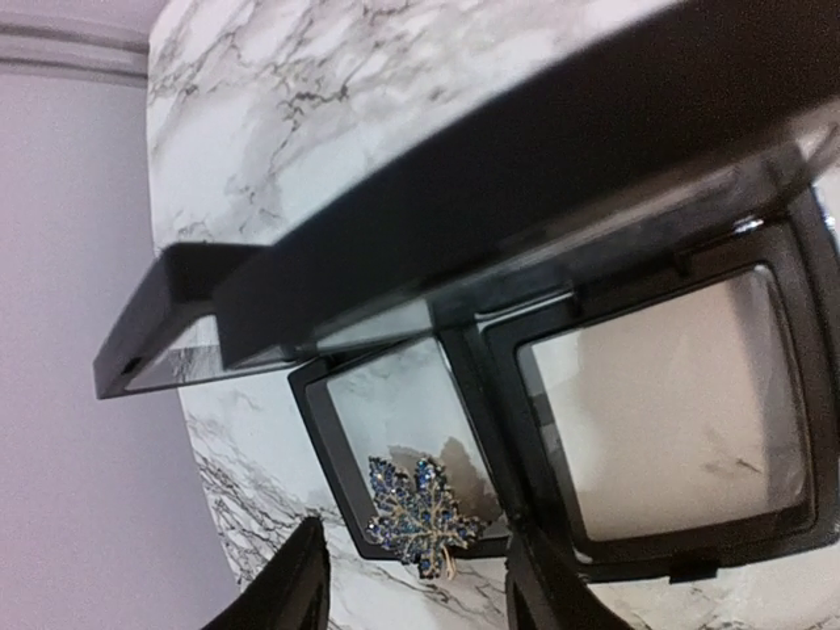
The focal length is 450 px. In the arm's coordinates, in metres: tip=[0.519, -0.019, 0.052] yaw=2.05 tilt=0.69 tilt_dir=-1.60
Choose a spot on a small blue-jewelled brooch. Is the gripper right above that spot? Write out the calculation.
Small blue-jewelled brooch: at (418, 524)
Where the gripper would land: (454, 510)
Gap right in the image ≈ -0.011 m
Gap up in the image ≈ -0.008 m
Image right, in the arm's axes = (cos(yaw), sin(yaw)) = (cos(2.05), sin(2.05)) = (-0.461, 0.887)
Image up, in the arm's axes = (-sin(yaw), cos(yaw)) = (-0.887, -0.461)
Move = gap right × image right + gap up × image up = -0.011 × (-0.461, 0.887) + (-0.008) × (-0.887, -0.461) = (0.012, -0.006) m
New position = tip + move = (0.519, -0.019) + (0.012, -0.006) = (0.531, -0.025) m
Distance to move = √(0.012² + (-0.006)²) = 0.013 m
Lined up (within 0.02 m)? 0.013 < 0.02, so yes
